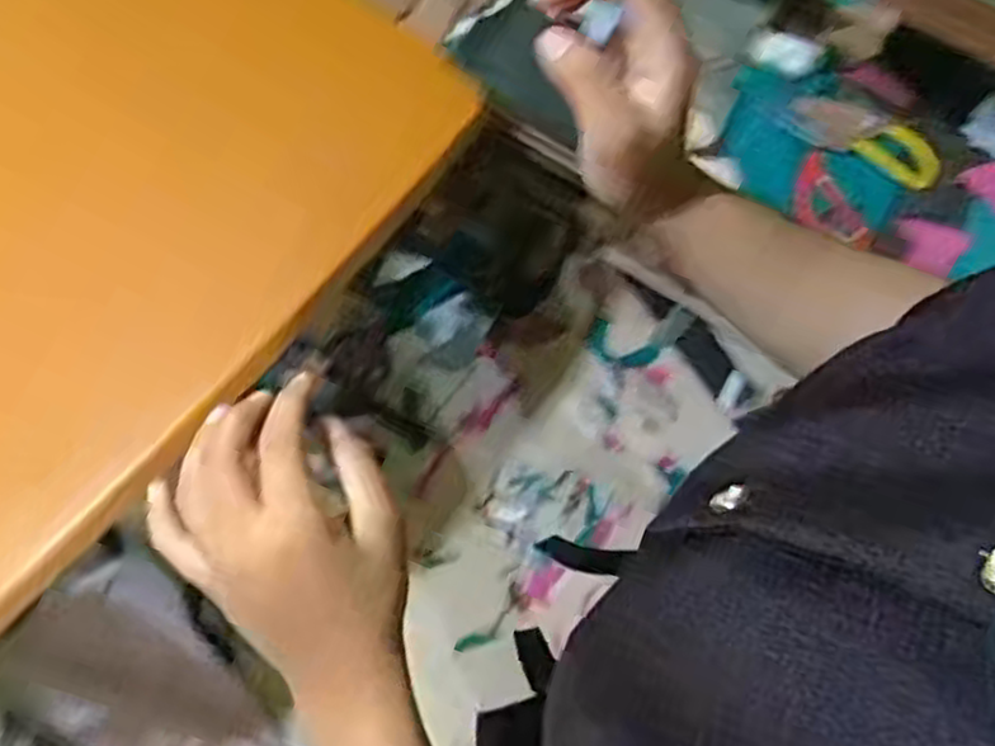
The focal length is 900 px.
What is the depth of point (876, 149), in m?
0.89
